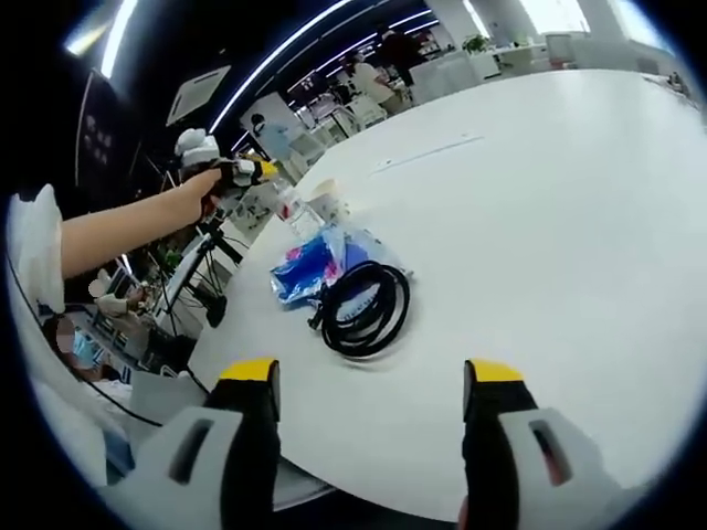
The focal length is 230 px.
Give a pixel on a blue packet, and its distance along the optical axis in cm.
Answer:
[308,267], 33.7 cm

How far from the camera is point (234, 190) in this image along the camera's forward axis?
1.130 ft

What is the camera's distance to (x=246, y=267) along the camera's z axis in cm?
61.8

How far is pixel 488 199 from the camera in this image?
0.27 meters

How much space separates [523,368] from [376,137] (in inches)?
34.05

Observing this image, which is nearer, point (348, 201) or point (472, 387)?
point (472, 387)

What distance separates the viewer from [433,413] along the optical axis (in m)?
0.15

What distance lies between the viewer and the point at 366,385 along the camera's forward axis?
198 mm

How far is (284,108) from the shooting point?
448.9cm

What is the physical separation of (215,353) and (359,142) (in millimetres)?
881

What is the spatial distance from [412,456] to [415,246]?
23.5 centimetres

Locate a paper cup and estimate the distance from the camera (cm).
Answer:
[331,202], 38.8 cm

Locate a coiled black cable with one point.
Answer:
(366, 308)

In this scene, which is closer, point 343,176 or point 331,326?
point 331,326

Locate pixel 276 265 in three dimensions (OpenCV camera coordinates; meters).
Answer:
(-0.198, 0.015, 0.498)

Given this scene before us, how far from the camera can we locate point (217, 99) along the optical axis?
9.657 feet

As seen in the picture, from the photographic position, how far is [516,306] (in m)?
0.17

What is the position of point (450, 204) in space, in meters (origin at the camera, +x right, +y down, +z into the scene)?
(0.120, -0.076, 0.306)

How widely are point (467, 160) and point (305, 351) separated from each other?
397mm

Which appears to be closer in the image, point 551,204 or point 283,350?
point 551,204
